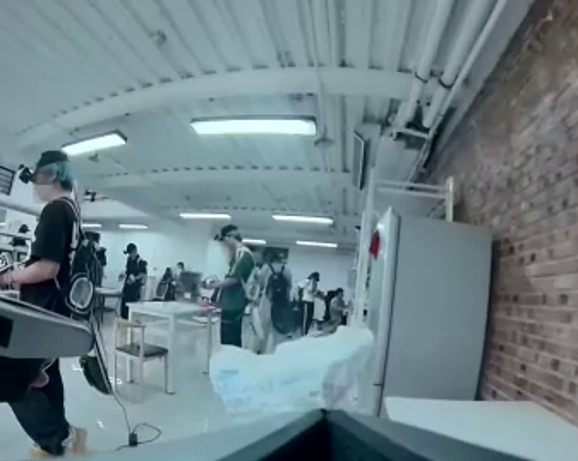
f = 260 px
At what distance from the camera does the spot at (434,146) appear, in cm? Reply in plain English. The estimated depth of the spot at (434,146) from the camera is 242.1 centimeters.
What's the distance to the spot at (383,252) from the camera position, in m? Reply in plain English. The z-distance from the camera to the spot at (383,252) is 1.198 meters.
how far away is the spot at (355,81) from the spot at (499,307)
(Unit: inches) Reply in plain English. The spot at (355,81) lies at a distance from the spot at (499,307) of about 77.4 inches.
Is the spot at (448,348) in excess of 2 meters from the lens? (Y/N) N
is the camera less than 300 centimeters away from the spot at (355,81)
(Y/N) Y
